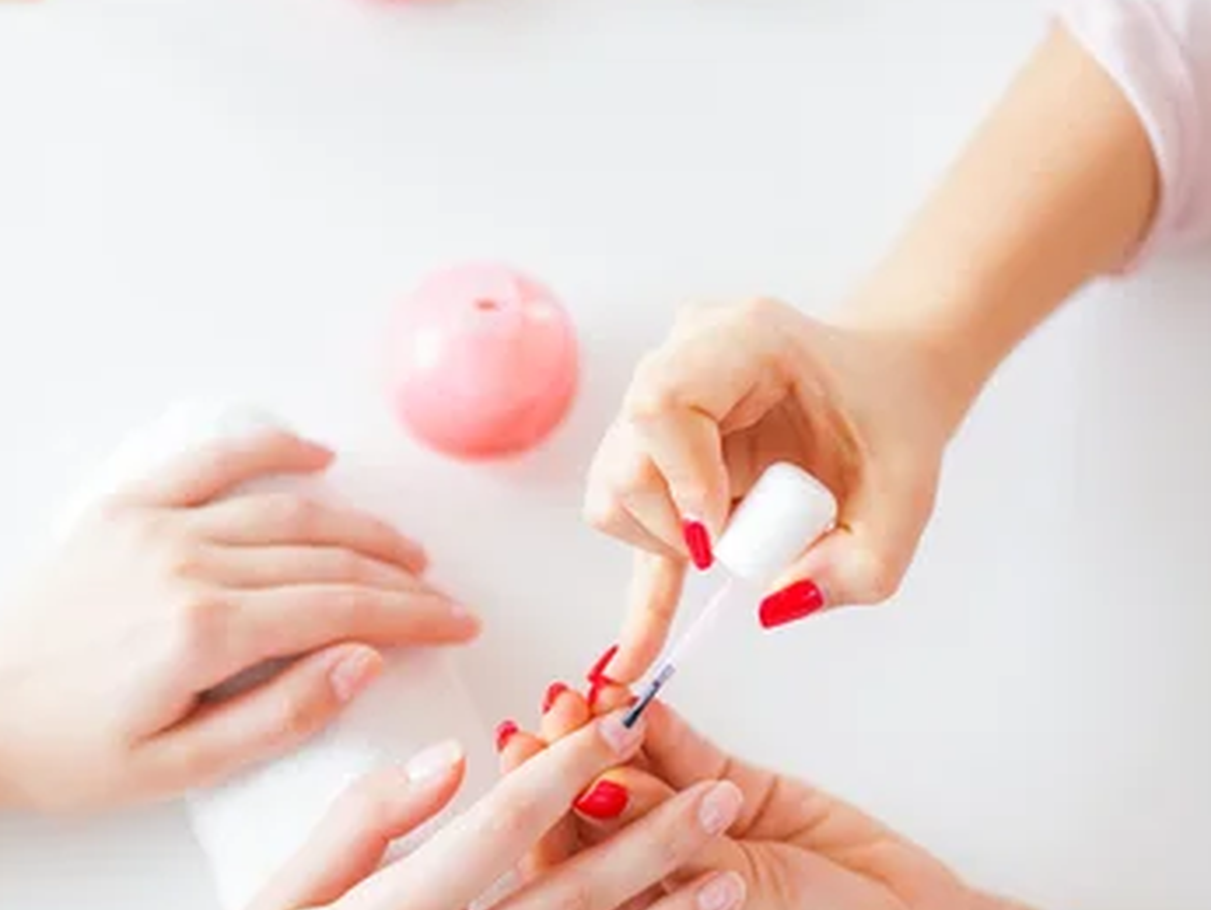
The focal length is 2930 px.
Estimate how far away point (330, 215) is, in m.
0.923
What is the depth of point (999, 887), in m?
0.865
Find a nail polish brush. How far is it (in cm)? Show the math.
Location: (750, 561)
Opposite edges: (628, 722), (813, 477)
Size in pixels = sqrt((813 - 628)^2 + (722 - 477)^2) = 307 px
Physical size: about 7.8 cm
Depth = focal length * physical size / size in pixels = 2930 * 7.8 / 307 = 74.4 cm
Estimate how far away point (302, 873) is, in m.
0.800
